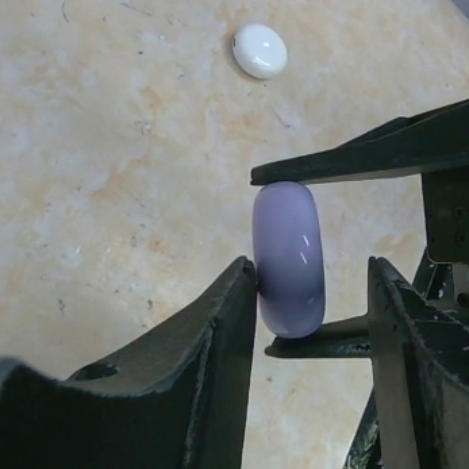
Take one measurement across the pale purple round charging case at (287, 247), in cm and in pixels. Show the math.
True span ≈ 4.6 cm
Edge pixels: (280, 182), (297, 337)
Span in the image = √((297 - 280)² + (337 - 182)²) = 156 px
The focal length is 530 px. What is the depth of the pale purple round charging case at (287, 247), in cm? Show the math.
Distance = focal length · true span / span in the image = 530 · 4.6 / 156 = 15.6 cm
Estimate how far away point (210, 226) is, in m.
0.39
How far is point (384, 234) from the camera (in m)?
0.49
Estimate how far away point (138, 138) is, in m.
0.38
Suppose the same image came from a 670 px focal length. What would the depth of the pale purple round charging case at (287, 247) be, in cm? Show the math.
Distance = focal length · true span / span in the image = 670 · 4.6 / 156 = 19.8 cm
